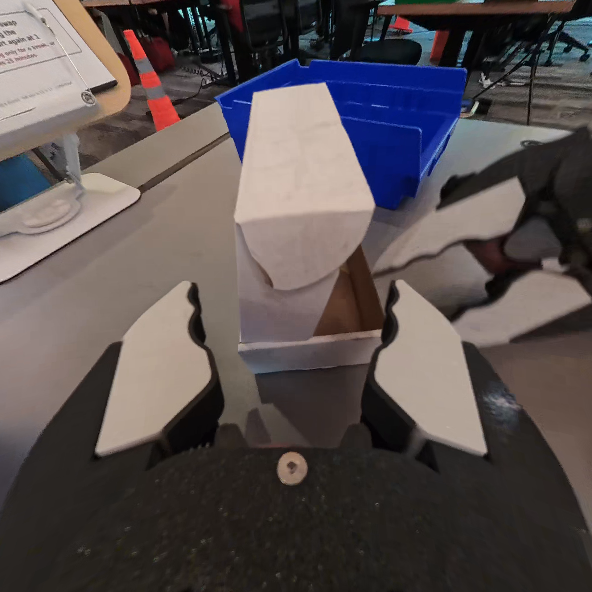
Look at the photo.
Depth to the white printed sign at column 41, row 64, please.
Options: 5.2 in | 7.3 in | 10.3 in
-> 10.3 in
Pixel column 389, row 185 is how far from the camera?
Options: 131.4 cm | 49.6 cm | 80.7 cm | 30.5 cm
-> 30.5 cm
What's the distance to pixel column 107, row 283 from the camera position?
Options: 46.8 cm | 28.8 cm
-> 28.8 cm
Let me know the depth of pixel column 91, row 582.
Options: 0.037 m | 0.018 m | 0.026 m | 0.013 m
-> 0.037 m
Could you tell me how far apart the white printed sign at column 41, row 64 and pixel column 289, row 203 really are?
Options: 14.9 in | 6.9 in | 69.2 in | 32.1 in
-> 14.9 in
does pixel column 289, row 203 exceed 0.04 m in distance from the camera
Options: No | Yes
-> Yes
